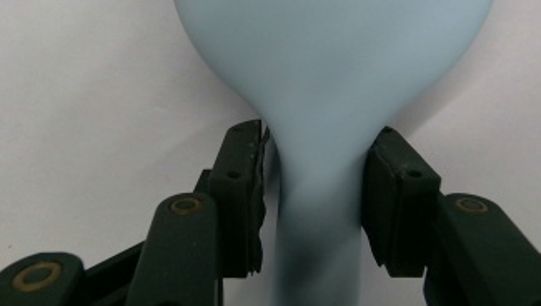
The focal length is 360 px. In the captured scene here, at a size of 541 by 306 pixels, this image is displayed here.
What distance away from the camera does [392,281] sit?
11.8cm

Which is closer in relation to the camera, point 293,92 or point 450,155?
point 293,92

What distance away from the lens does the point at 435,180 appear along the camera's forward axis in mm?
68

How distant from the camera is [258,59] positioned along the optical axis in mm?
70

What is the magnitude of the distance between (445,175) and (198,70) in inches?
3.31

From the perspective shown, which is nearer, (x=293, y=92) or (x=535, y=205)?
(x=293, y=92)

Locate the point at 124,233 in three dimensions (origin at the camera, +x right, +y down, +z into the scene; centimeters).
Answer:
(-4.9, 2.7, 12.2)

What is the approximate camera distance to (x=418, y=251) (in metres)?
0.074

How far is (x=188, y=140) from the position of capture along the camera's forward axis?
0.117 meters

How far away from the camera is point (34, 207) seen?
12.3 centimetres

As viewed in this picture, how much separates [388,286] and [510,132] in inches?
2.47

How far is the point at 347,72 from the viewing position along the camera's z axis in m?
0.069

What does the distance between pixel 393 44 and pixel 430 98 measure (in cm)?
5.0

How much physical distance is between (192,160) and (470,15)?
0.282ft

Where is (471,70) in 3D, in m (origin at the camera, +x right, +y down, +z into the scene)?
(0.062, -0.025, 0.107)

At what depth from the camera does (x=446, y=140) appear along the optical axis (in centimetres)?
11.0

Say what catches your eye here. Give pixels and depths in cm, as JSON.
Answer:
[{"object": "brush", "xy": [333, 59], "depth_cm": 6.8}]
